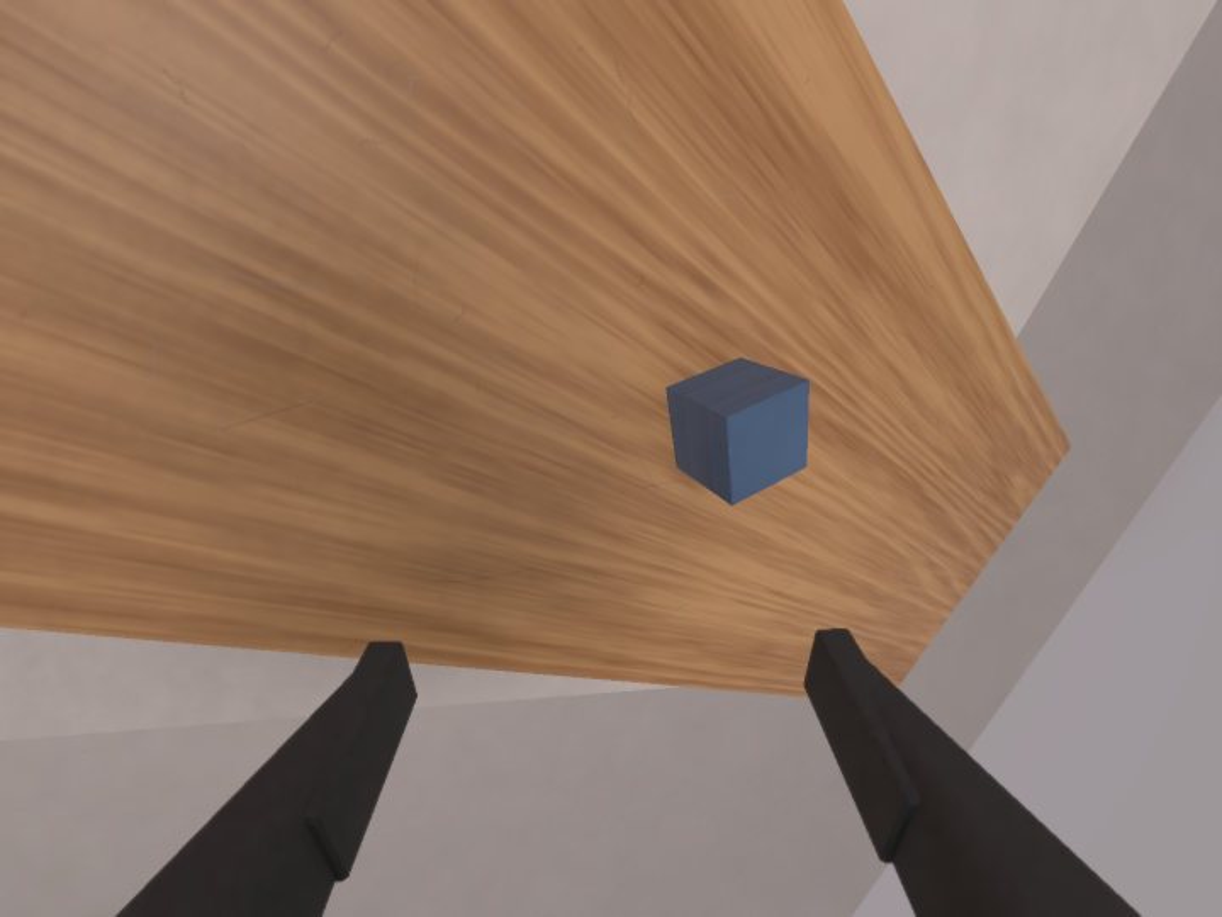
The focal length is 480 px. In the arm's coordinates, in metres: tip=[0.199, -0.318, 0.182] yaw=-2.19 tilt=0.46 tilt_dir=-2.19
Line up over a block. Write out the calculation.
Block: pixel (740, 427)
Where the gripper would land: (484, 462)
Offset right in the picture ~ 0.077 m
Offset up in the picture ~ 0.011 m
Picture right, in the arm's axes = (cos(yaw), sin(yaw)) = (cos(-2.19), sin(-2.19)) = (-0.580, -0.814)
Picture up, in the arm's axes = (-sin(yaw), cos(yaw)) = (0.814, -0.580)
Move = offset right * picture right + offset up * picture up = 0.077 * (-0.580, -0.814) + 0.011 * (0.814, -0.580) = (-0.036, -0.069) m
Goal = tip + move = (0.199, -0.318) + (-0.036, -0.069) = (0.163, -0.387) m
Length of the move = sqrt((-0.036)**2 + (-0.069)**2) = 0.078 m
Lined up before the move (within 0.02 m)? 0.078 >= 0.02, so no
